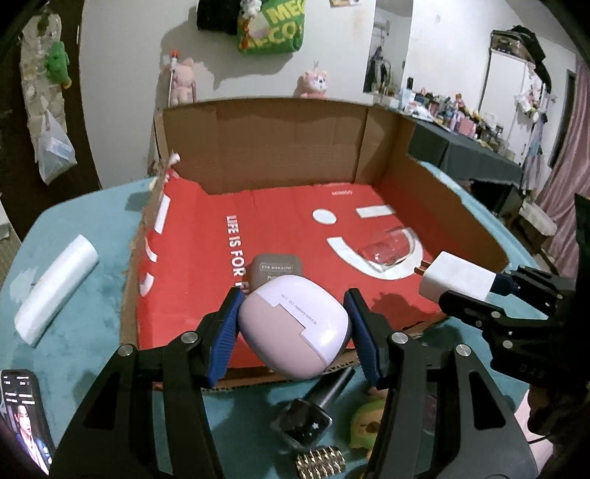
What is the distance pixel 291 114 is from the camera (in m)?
0.268

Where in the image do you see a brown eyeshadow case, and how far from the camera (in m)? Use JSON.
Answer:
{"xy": [277, 266], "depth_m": 0.202}

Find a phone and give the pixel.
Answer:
(26, 416)

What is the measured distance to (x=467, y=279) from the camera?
5.27 inches

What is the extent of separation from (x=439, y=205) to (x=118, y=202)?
19.42 inches

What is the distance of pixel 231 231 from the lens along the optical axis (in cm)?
26.2

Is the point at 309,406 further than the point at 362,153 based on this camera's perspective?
No

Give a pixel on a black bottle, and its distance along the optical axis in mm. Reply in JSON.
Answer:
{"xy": [313, 409], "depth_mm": 119}

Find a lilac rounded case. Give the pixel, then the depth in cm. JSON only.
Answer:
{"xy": [295, 327], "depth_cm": 8.8}

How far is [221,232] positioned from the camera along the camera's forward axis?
0.257 metres

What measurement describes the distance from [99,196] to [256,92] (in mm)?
1058

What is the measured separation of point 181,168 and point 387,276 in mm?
288

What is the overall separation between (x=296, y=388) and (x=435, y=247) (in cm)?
24.8

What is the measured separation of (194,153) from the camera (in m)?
0.265

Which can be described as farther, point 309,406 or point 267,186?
point 267,186

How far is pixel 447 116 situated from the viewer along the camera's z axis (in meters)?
1.154

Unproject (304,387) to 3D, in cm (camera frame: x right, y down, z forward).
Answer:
(0.8, 11.5, 14.4)

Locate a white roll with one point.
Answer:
[55,290]

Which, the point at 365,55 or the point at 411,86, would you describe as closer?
the point at 365,55

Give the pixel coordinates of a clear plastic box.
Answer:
(387,252)

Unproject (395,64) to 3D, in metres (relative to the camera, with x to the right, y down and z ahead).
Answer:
(0.670, -1.116, 1.062)

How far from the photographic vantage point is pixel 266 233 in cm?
26.4

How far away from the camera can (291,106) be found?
0.259 meters
